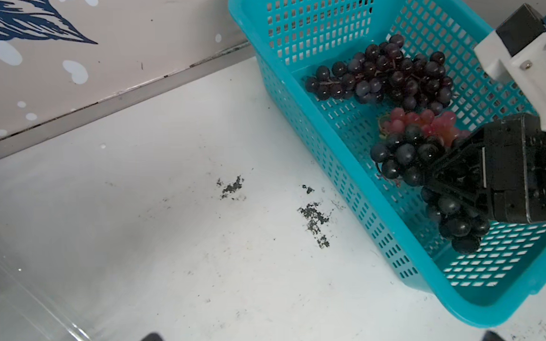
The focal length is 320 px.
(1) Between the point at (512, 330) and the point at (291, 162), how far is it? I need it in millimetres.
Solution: 276 mm
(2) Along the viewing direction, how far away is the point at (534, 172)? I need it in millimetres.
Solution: 183 mm
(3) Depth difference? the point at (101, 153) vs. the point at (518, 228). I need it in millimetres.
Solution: 81 mm
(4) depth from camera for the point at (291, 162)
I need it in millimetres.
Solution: 360 mm
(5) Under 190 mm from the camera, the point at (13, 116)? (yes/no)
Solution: no
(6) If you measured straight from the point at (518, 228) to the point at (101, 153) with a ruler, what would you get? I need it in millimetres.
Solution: 414 mm
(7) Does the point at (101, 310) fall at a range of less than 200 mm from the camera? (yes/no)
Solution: no
